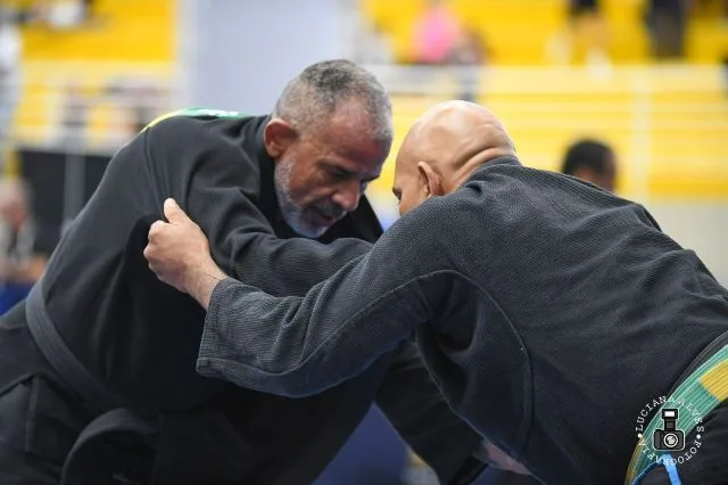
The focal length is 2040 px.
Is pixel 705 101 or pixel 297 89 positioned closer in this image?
pixel 297 89

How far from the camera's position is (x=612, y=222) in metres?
3.62

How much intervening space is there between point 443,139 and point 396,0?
51.4 ft

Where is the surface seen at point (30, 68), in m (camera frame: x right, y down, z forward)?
(-3.20, -1.66, 19.54)

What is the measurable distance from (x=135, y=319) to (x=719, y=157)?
11.5m

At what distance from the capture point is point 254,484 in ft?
15.7

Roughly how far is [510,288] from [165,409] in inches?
52.2

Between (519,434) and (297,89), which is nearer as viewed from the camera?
(519,434)

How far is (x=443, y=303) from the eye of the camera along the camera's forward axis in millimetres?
3586

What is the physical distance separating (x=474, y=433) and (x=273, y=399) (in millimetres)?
526

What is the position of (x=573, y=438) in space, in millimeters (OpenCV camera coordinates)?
(354, 331, 3437)

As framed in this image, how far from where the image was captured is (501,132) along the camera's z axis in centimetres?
399

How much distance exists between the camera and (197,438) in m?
4.56

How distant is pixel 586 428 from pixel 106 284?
5.13 feet

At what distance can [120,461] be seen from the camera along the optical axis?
15.4ft

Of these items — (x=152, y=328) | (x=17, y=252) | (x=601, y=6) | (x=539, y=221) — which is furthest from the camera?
(x=601, y=6)

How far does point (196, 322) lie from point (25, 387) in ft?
1.61

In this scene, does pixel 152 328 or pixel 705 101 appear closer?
pixel 152 328

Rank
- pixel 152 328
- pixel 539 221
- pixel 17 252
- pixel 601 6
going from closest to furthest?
pixel 539 221, pixel 152 328, pixel 17 252, pixel 601 6

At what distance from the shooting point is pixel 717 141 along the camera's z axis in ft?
51.0

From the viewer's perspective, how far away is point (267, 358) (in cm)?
369

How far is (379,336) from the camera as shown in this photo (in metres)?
3.58

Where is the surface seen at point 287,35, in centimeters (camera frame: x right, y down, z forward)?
(-76, -204, 2015)
